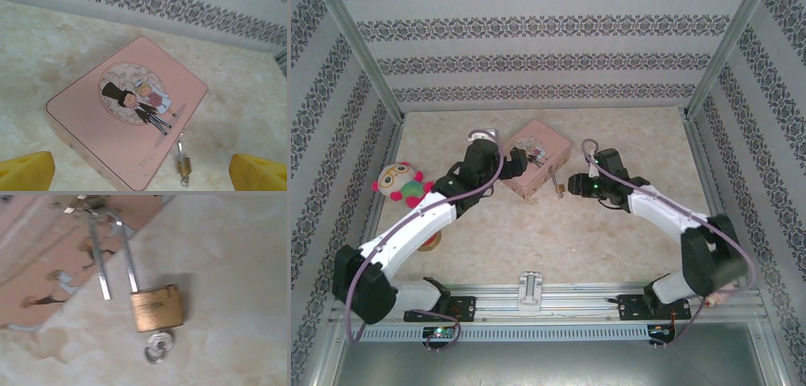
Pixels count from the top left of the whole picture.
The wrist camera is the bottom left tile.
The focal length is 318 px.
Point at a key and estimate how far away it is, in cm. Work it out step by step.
Location: (158, 346)
Endpoints: (147, 360), (167, 331)
Size in the image = sqrt((167 - 147)^2 + (360 - 331)^2) = 35 px
Physical size: about 2.4 cm
Depth = focal length * physical size / size in the image = 318 * 2.4 / 35 = 21.8 cm
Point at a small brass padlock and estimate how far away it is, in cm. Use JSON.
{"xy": [156, 308], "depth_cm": 19.4}
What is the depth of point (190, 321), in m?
0.202
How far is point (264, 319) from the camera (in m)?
0.182
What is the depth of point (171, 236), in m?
0.218
